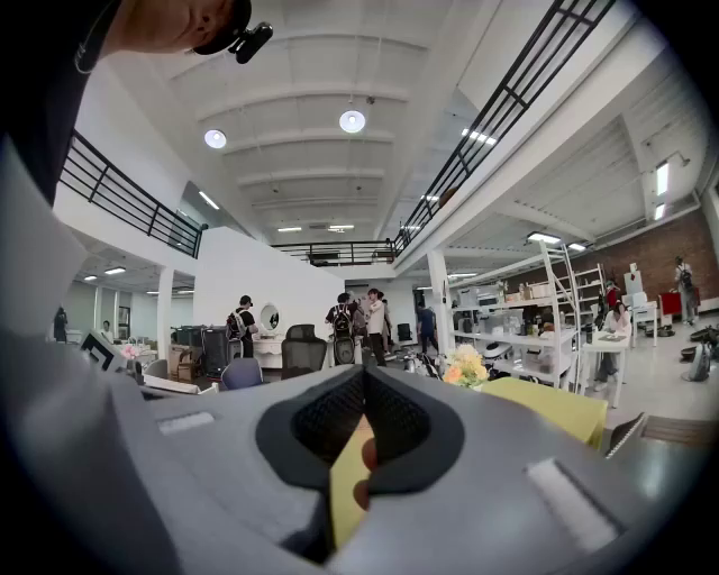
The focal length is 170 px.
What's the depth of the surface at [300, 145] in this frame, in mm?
I'd estimate 4177 millimetres.

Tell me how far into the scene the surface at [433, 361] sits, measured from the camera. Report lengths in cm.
Roughly 257.9 centimetres from the viewpoint.

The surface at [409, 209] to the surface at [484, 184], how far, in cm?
Just about 557.7 centimetres.

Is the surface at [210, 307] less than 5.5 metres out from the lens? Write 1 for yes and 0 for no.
1

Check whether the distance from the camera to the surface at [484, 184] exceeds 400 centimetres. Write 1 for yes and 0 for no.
0

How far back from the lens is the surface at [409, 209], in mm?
Roughly 6905 millimetres from the viewpoint.

